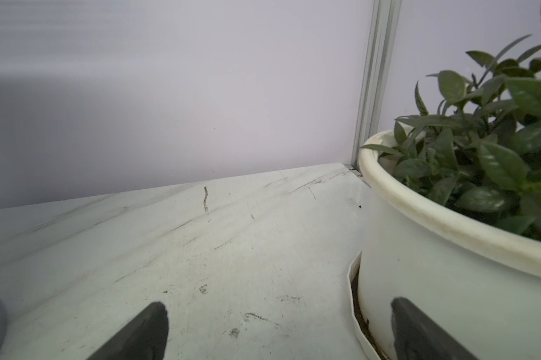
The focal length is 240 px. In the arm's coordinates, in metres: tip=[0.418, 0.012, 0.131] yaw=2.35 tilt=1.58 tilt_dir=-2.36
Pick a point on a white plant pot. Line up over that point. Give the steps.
White plant pot: pixel (453, 283)
Spot straight below the gripper: below the picture
Offset right in the picture: about 0.092 m
Offset up in the picture: about 0.022 m
Picture right, in the arm's axes = (cos(yaw), sin(yaw)) = (cos(2.35), sin(2.35)) = (-0.703, 0.711)
Picture up, in the arm's axes = (-sin(yaw), cos(yaw)) = (-0.711, -0.703)
Move = offset right * picture right + offset up * picture up = 0.092 * (-0.703, 0.711) + 0.022 * (-0.711, -0.703) = (-0.080, 0.050) m
Target = tip + move = (0.418, 0.012) + (-0.080, 0.050) = (0.338, 0.062) m
Distance to move = sqrt((-0.080)^2 + 0.050^2) = 0.094 m
Lined up already (within 0.02 m)? 0.094 >= 0.02, so no
